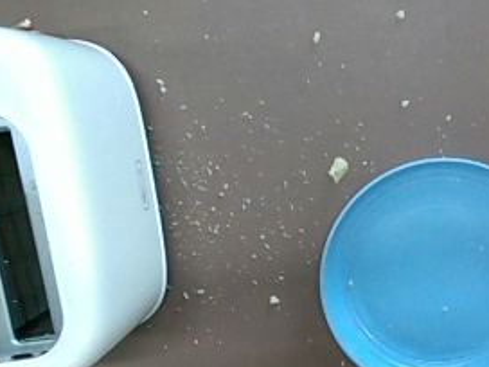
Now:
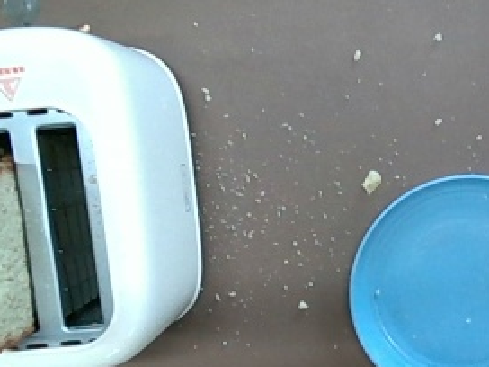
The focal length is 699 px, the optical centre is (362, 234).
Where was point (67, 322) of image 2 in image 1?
[17, 335]
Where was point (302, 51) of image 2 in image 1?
[259, 35]
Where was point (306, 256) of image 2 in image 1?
[275, 249]
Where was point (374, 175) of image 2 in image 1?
[341, 162]
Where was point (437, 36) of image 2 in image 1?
[400, 13]
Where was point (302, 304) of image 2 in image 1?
[274, 299]
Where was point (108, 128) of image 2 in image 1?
[45, 131]
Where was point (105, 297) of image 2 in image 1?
[54, 308]
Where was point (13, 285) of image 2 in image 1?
out of view
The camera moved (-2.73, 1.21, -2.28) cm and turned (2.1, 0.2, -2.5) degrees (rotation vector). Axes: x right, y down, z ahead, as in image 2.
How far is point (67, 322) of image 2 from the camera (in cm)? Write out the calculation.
Match in image 1: (17, 335)
Lens distortion: small
With the camera's turn undone = (17, 335) rotated by (-2.1, -0.2, 2.5) degrees = (7, 346)
Parallax in x = 7 − 67 = -60 px
Pixels from centre = 7 − 362 = -355 px
Depth = (focal length × move right − pixels from centre × move ahead) ÷ parallax = (699 × (-2.73) − (-355) × (-2.28)) ÷ (-60) = (-1908.27 − 809.4) ÷ (-60) = -2717.67 ÷ (-60) = 45.3 cm
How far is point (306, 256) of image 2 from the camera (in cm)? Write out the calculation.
Match in image 1: (275, 249)
Lens distortion: small
With the camera's turn undone = (275, 249) rotated by (-2.1, -0.2, 2.5) degrees = (271, 271)
Parallax in x = 271 − 306 = -35 px
Pixels from centre = 271 − 362 = -91 px
Depth = (focal length × move right − pixels from centre × move ahead) ÷ parallax = (699 × (-2.73) − (-91) × (-2.28)) ÷ (-35) = (-1908.27 − 207.48) ÷ (-35) = -2115.75 ÷ (-35) = 60.5 cm
